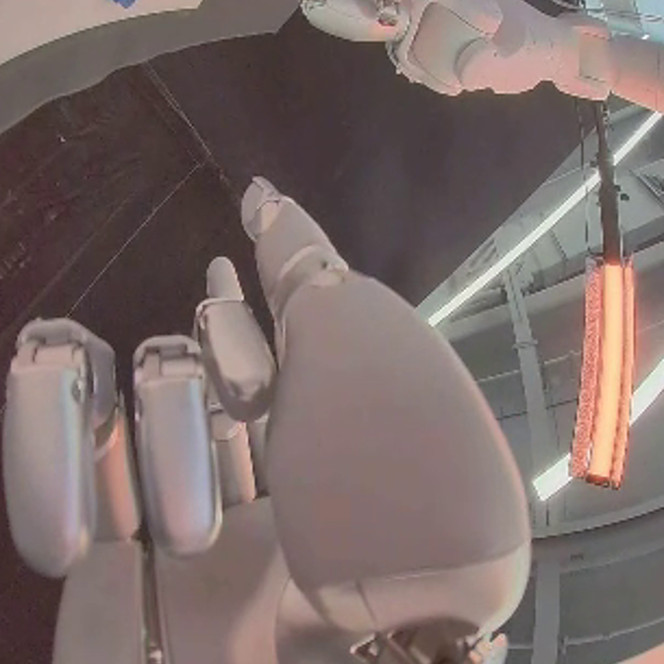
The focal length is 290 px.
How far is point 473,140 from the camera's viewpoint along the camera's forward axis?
1.024 meters

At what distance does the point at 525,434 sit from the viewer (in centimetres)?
240.1

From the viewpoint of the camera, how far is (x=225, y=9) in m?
0.325

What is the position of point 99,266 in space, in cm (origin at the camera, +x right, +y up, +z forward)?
(-61.2, 13.6, 61.3)

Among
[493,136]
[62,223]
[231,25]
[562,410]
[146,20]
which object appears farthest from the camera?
[562,410]

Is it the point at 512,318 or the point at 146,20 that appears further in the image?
the point at 512,318

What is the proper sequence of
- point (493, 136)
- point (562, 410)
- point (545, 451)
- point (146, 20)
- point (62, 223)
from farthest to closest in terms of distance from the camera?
point (562, 410) > point (545, 451) > point (493, 136) > point (62, 223) > point (146, 20)

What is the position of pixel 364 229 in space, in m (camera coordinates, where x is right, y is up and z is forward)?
(0.132, 0.323, 1.132)

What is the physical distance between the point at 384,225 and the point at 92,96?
105.5 cm

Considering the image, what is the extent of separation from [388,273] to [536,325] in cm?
230.9

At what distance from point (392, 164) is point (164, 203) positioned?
2.613 ft

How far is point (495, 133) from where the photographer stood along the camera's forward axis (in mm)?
1025

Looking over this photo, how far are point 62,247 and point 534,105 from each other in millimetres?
1763

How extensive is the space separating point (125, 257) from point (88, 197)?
17.0cm

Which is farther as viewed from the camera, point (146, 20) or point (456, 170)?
point (456, 170)

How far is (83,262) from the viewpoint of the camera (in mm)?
580

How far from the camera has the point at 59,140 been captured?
1.502 feet

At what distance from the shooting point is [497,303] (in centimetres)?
282.9

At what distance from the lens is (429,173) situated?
41.79 inches

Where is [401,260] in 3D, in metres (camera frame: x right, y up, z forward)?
(0.304, 0.248, 1.244)

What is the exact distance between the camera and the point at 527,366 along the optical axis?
2213 millimetres

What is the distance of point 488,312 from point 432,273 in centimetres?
199.0

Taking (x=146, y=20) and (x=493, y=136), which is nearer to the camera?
(x=146, y=20)
